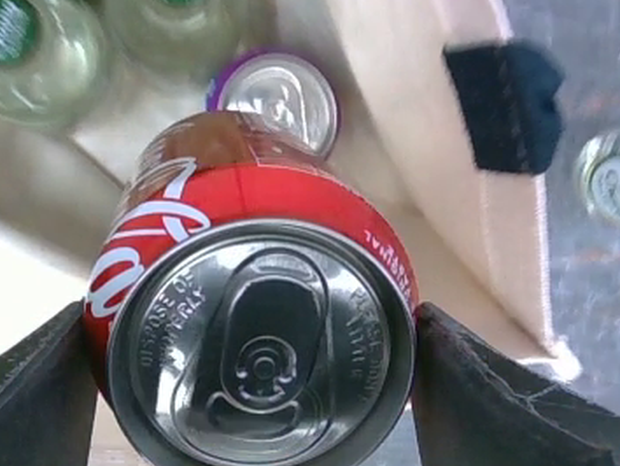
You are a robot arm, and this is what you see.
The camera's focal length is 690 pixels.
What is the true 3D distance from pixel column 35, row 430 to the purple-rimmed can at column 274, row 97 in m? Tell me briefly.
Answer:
Looks like 0.229 meters.
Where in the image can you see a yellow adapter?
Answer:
I can't tell, because I don't see any yellow adapter.
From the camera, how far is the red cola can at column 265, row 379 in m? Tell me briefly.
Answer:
Approximately 0.121 meters.
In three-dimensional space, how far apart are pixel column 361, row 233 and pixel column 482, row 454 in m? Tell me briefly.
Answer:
Just about 0.042 meters.
